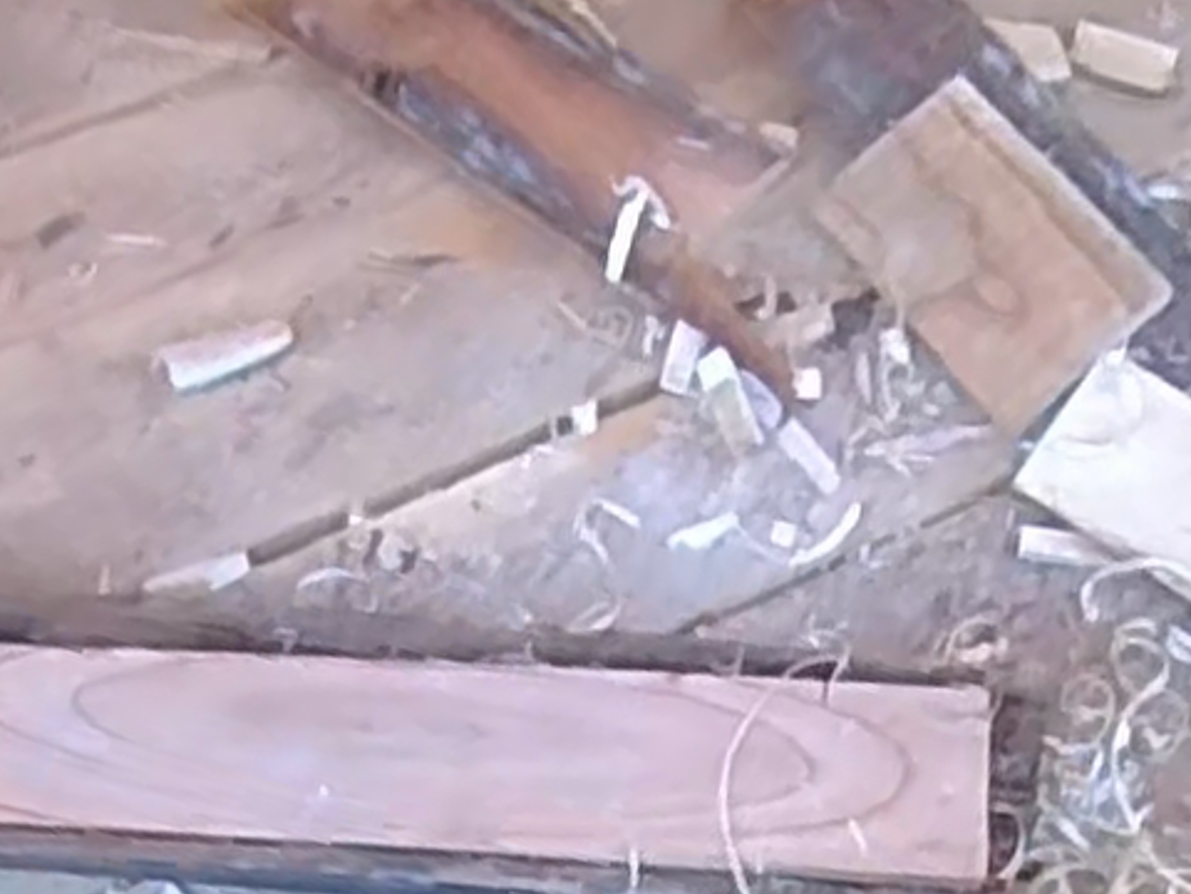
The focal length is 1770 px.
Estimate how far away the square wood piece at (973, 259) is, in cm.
64.6
